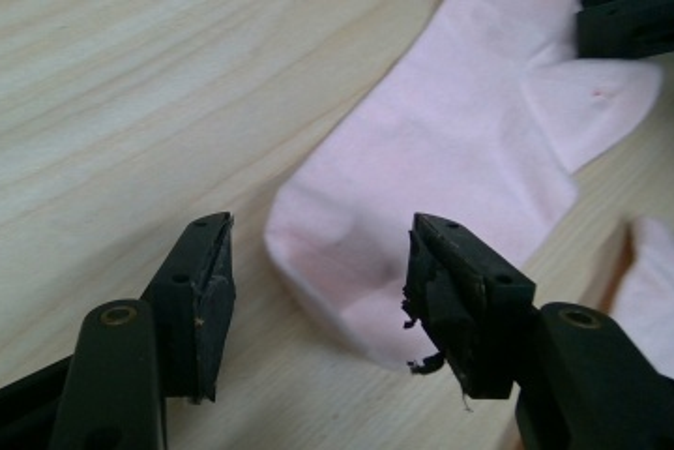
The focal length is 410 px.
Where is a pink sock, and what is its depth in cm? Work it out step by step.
Location: (461, 145)
Endpoints: (371, 94), (540, 242)
Apparent span = sqrt((540 - 371)^2 + (242 - 94)^2) = 225 px
Actual span ≈ 8.4 cm
Depth = focal length * actual span / apparent span = 410 * 8.4 / 225 = 15.3 cm
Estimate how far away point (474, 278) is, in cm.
7.4
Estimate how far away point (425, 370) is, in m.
0.126
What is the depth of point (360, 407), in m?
0.121
